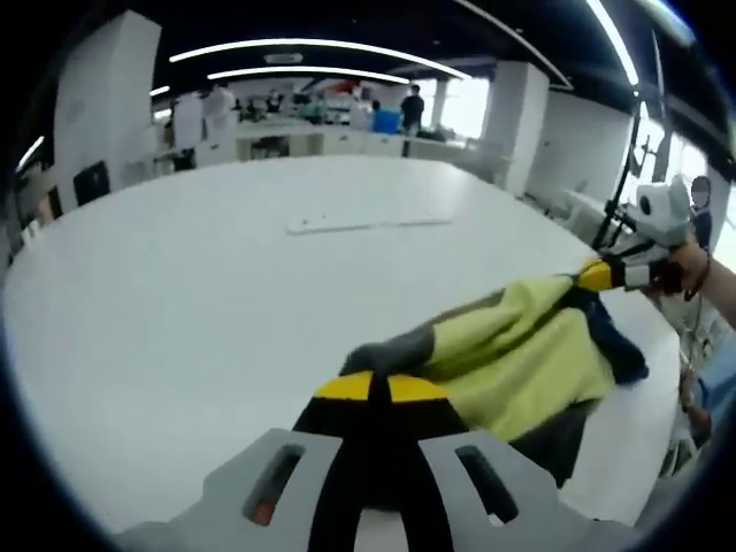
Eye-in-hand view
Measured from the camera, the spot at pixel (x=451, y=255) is 14 in away.
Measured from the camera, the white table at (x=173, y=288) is 9 in away.
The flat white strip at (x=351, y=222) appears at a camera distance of 15 in.
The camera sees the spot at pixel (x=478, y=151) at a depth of 95 in.
